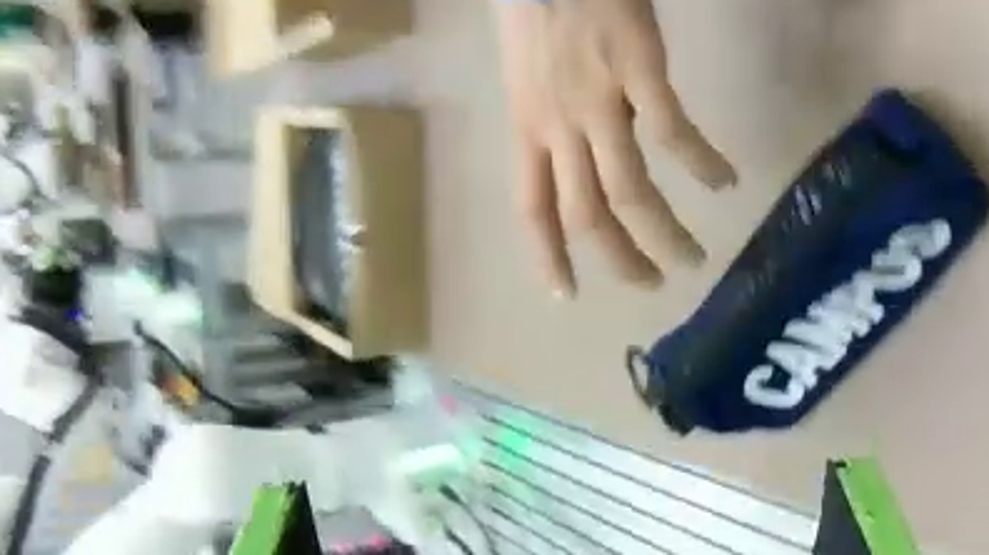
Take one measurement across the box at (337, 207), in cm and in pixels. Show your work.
True size ≈ 24.8 cm
Opposite edges: (337, 108), (337, 353)
Size in pixels = 353 - 108 = 245 px
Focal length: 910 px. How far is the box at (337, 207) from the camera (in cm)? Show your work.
Distance from the camera = focal length · true size / size in pixels = 910 · 24.8 / 245 = 92.1 cm
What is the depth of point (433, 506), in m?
1.141
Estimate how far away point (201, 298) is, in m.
2.644
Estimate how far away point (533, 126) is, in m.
0.437
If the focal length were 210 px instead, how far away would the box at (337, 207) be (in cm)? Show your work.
Distance from the camera = focal length · true size / size in pixels = 210 · 24.8 / 245 = 21.3 cm
